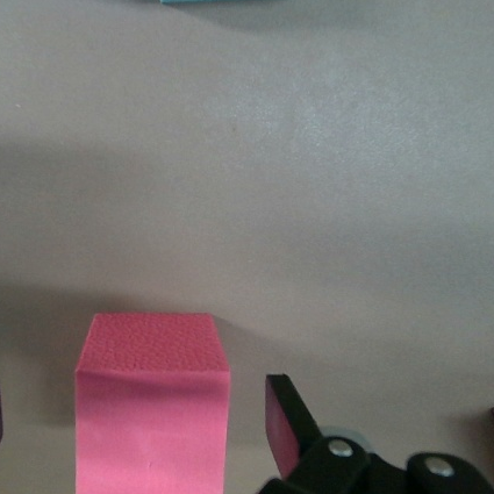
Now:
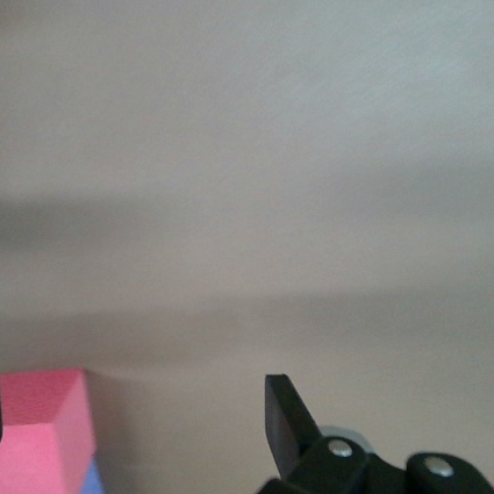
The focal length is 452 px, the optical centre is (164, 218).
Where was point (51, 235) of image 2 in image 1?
out of view
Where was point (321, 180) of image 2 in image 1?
[59, 255]
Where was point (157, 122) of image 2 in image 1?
out of view
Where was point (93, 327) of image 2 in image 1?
out of view
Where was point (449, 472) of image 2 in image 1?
on the gripper
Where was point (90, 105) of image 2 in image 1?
out of view
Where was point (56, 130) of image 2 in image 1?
out of view
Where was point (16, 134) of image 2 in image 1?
out of view
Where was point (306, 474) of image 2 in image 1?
on the gripper
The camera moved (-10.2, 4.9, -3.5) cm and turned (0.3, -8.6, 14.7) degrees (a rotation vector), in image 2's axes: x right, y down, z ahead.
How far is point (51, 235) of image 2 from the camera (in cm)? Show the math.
Same point in image 1: out of view, so can't triangulate
Depth ≈ 27.6 cm
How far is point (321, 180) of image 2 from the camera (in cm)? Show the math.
Same point in image 1: (59, 255)
Lens distortion: small
Without the rotation = (59, 255) rotated by (-0.3, 8.6, -14.7) degrees = (141, 273)
Parallax in x = 141 - 321 = -180 px
Pixels from centre = 141 - 164 = -23 px
Depth = (focal length * move right - pixels from centre * move ahead) / parallax = (452 * (-10.2) - (-23) * (-3.5)) / (-180) = (-4610.4 - 80.5) / (-180) = -4690.9 / (-180) = 26.1 cm
